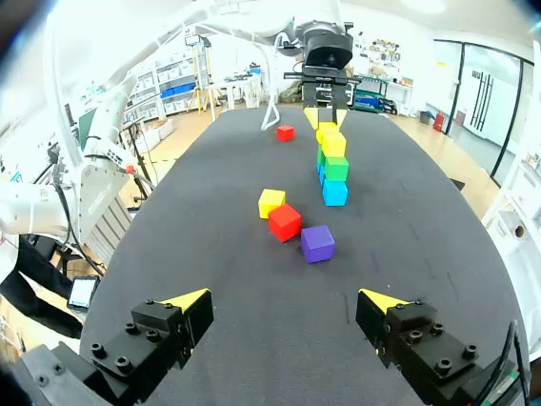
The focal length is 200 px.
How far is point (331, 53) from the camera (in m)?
0.21
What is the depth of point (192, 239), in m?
0.25
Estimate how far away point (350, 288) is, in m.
0.21
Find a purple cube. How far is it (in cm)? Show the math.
Location: (318, 243)
Endpoints: (314, 226), (320, 261)
Apparent size = sqrt((320 - 314)^2 + (261 - 226)^2) = 36 px
Real size ≈ 4.2 cm
Depth = focal length * real size / apparent size = 200 * 4.2 / 36 = 23.3 cm
